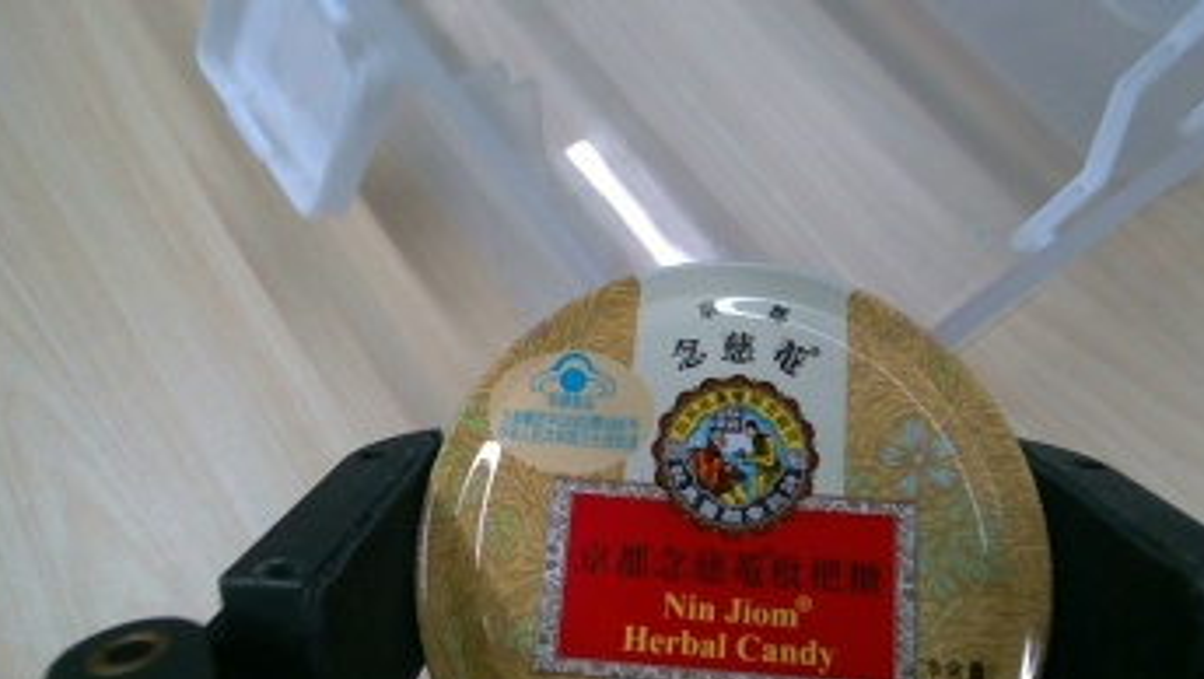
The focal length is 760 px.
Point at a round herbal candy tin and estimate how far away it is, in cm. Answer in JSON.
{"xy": [736, 586], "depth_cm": 7.6}
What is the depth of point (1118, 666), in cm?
7.3
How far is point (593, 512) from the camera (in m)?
0.078
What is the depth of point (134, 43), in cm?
27.6
